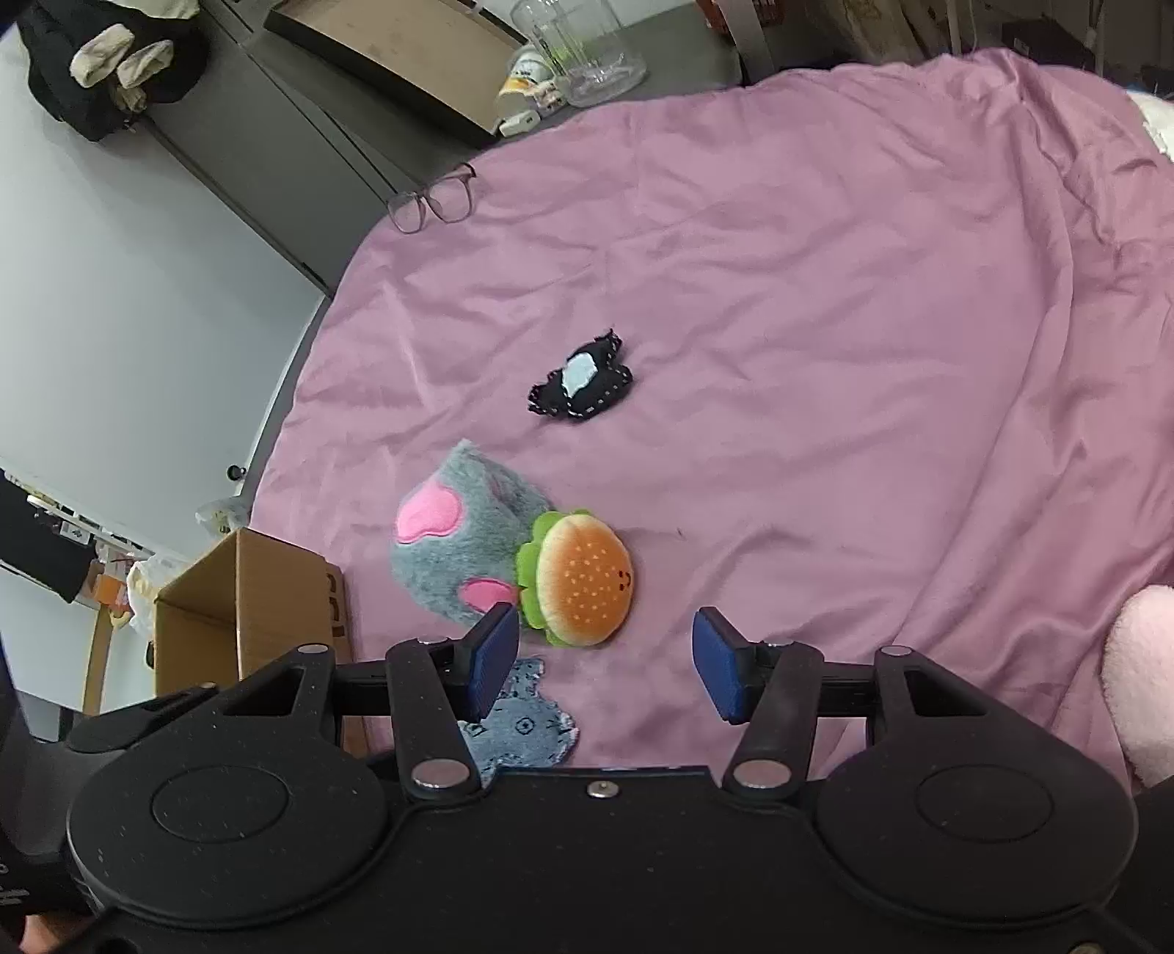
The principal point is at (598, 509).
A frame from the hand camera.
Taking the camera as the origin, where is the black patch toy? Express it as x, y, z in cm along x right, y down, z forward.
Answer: -1.2, -6.0, 31.9
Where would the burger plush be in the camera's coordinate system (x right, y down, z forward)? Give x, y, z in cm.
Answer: -0.8, 4.5, 23.5
